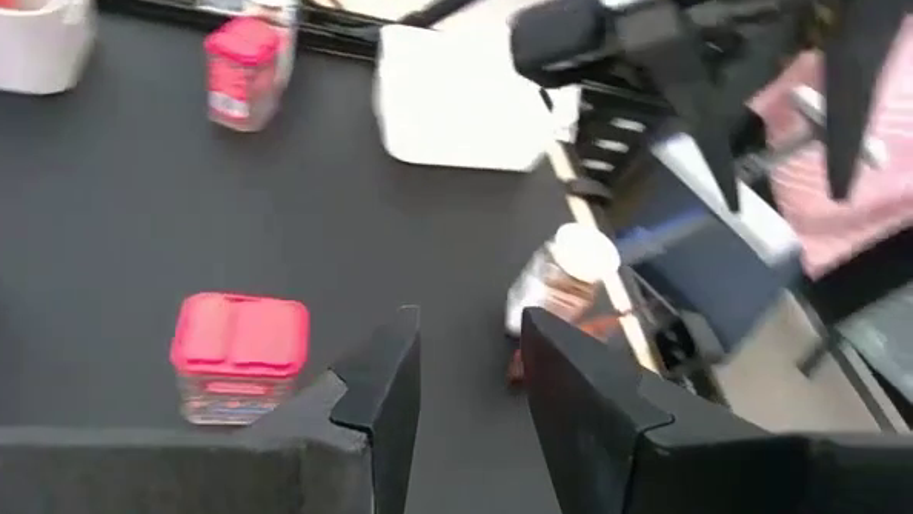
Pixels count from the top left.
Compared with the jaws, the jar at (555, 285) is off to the right.
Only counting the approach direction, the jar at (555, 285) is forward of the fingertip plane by 24 cm.
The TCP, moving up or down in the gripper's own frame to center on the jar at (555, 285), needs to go 10 cm down.
